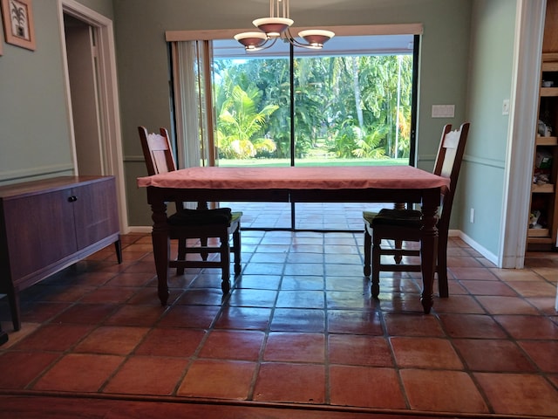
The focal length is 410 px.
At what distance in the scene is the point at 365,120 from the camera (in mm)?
4852

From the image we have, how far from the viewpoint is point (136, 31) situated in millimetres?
3916

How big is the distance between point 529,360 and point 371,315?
75cm

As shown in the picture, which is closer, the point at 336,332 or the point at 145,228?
the point at 336,332

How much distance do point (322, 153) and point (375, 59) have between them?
1320 mm

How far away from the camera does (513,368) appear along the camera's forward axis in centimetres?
172

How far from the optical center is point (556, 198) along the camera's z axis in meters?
3.36

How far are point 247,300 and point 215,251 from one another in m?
0.41

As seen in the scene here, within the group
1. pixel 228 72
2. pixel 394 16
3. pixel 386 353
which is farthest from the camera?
pixel 228 72

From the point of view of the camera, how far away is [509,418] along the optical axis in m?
1.41

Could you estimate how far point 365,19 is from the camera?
3750 millimetres

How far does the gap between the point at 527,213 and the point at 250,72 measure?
3.15m

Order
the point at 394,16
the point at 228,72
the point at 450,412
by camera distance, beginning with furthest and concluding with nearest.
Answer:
the point at 228,72, the point at 394,16, the point at 450,412

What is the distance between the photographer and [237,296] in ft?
8.28

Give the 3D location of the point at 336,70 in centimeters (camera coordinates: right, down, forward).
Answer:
(66, -162, 473)

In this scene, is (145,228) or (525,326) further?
(145,228)

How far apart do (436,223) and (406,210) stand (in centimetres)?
51

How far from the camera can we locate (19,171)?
8.50 ft

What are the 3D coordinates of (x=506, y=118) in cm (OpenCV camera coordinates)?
(167, -67, 299)

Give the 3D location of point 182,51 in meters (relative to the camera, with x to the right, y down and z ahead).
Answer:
(-0.93, -1.53, 3.95)

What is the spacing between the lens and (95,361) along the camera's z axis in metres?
1.80

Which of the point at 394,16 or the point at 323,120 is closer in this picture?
the point at 394,16

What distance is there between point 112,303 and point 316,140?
9.77 feet
